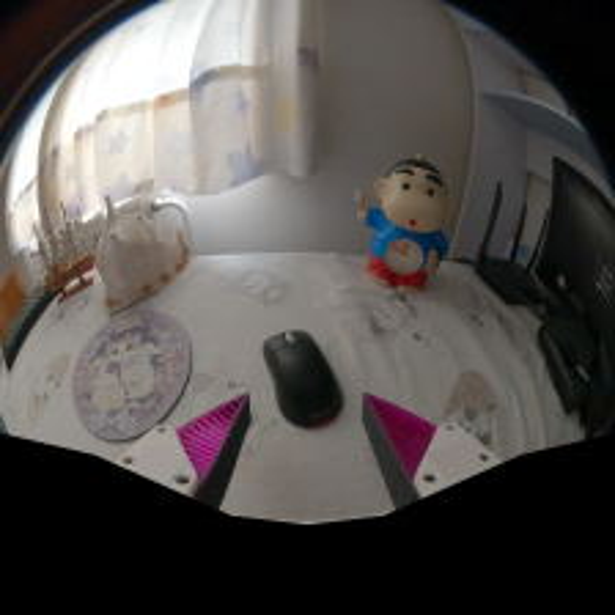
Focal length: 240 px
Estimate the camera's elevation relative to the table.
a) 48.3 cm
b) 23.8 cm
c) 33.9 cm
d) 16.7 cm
b
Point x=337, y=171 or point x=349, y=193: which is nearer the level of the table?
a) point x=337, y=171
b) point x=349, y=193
b
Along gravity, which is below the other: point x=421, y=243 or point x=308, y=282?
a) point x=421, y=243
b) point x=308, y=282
b
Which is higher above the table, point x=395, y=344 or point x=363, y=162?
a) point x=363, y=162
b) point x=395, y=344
a
